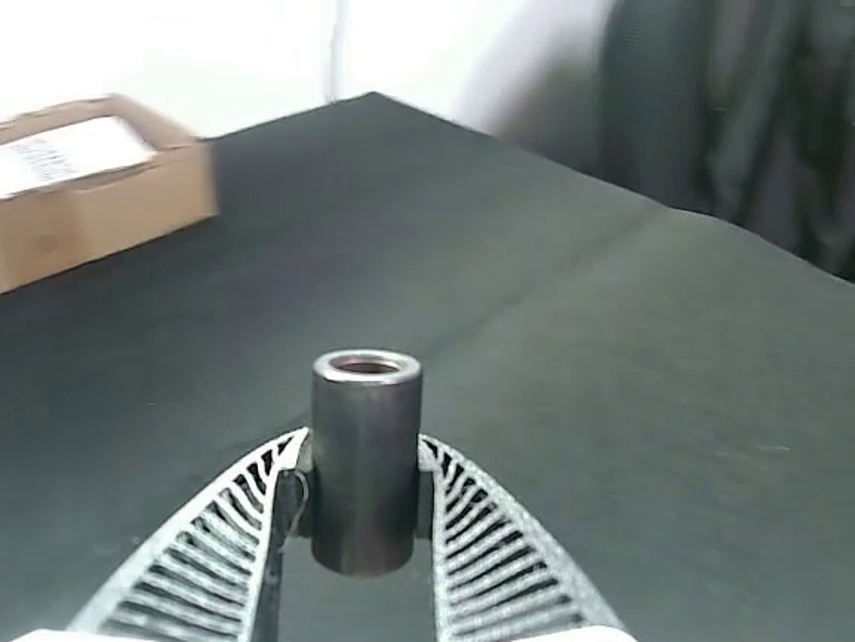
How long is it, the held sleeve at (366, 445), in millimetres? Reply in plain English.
43 mm.
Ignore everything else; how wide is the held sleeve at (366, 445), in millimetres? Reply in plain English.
I'd put it at 19 mm.
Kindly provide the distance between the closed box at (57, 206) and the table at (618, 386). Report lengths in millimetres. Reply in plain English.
Somewhere around 304 mm.
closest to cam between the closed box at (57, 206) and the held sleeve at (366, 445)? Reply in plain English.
It looks like the held sleeve is nearer.
